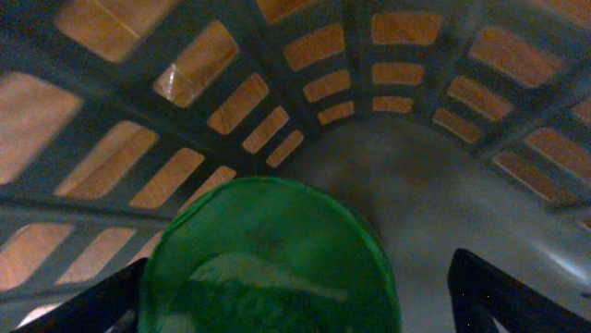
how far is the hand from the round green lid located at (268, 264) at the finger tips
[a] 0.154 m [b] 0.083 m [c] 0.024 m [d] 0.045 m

c

